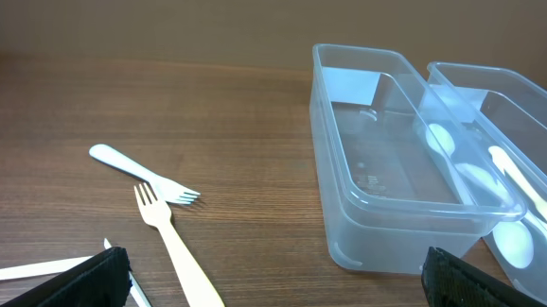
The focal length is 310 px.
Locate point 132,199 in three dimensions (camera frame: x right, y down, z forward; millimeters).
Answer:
(-145, 48, 315)

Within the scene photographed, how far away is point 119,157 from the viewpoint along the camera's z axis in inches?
14.06

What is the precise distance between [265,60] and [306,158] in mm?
280

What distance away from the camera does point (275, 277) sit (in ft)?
0.86

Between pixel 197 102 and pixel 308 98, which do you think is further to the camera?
pixel 308 98

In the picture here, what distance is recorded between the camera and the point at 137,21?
540mm

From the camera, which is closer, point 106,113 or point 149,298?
point 149,298

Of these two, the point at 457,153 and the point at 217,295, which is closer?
the point at 217,295

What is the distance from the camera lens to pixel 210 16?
0.54 meters

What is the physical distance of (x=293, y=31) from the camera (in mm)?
561

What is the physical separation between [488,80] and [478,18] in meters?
0.20

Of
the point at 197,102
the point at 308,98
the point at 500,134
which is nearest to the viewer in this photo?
the point at 500,134

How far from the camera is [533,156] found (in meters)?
0.39

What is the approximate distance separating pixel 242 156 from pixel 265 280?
165 millimetres

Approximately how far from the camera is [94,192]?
31.9cm

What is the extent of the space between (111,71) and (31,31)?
0.16 metres

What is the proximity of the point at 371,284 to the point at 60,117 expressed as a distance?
436 millimetres

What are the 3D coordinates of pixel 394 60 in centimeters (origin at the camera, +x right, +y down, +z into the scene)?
(17.4, -13.4, 44.0)

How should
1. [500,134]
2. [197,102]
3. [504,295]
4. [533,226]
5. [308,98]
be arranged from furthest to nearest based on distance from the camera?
[308,98], [197,102], [500,134], [533,226], [504,295]

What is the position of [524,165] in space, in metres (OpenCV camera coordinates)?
(0.221, 0.011, 0.264)

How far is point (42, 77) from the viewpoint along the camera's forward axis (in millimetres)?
499

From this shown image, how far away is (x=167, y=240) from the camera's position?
10.88 inches

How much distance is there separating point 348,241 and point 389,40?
0.47 m
